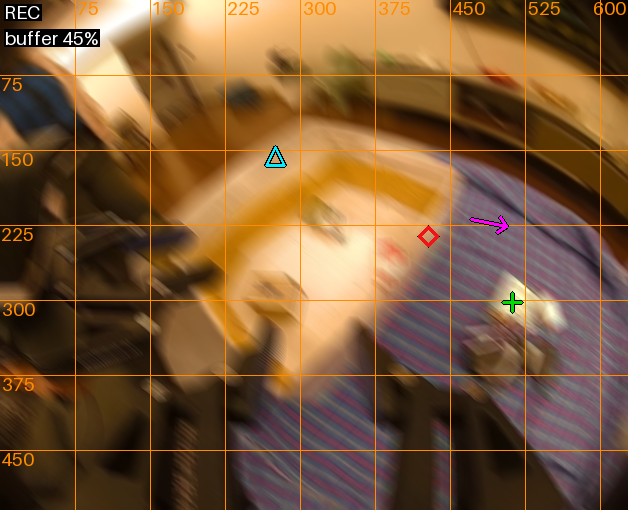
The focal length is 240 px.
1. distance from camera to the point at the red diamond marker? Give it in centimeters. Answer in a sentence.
Relative to the camera, the point at the red diamond marker sits at a depth of 20.8 centimeters.
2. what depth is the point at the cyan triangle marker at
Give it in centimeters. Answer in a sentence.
Looking through the camera, the point at the cyan triangle marker is about 58.1 centimeters away.
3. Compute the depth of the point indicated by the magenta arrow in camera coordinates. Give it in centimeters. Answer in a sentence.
From where the picture was taken, the point indicated by the magenta arrow is about 30.6 centimeters away.
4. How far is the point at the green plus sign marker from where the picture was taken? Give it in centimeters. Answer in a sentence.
The point at the green plus sign marker lies at roughly 22.4 centimeters from the camera.
